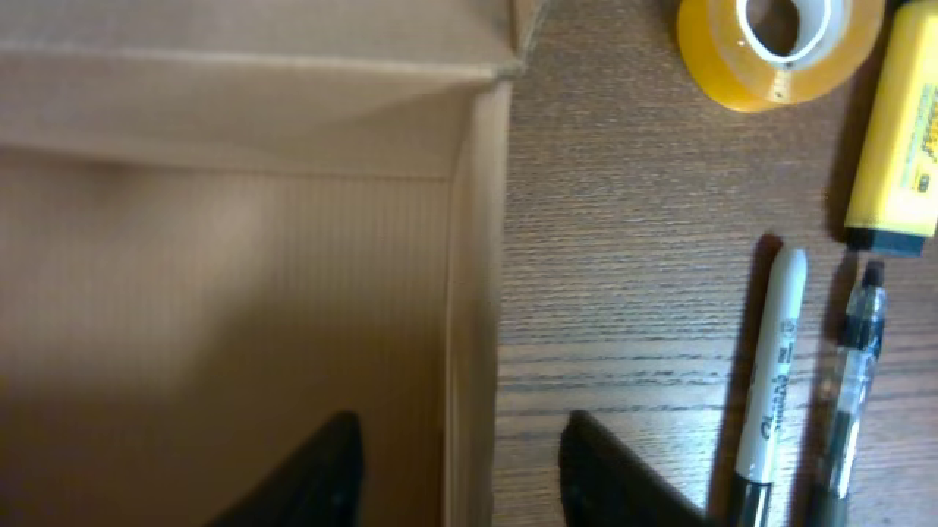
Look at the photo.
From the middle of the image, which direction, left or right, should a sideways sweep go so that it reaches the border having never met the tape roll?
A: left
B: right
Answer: A
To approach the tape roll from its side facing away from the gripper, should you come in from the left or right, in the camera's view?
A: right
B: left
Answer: A
